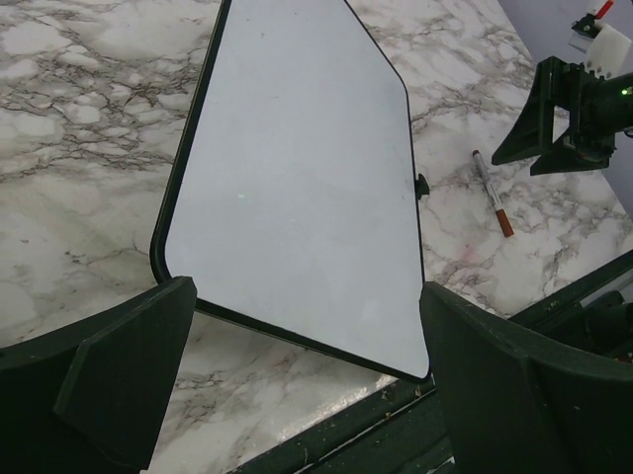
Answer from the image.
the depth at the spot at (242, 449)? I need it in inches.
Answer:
The camera is 13.0in from the spot at (242, 449).
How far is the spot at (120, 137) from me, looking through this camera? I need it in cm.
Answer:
Maybe 38.7cm.
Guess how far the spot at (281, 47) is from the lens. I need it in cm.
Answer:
That's 31.4cm.
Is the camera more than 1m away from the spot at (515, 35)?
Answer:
nope
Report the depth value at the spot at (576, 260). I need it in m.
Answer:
About 0.599m.
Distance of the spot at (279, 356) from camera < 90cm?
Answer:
yep
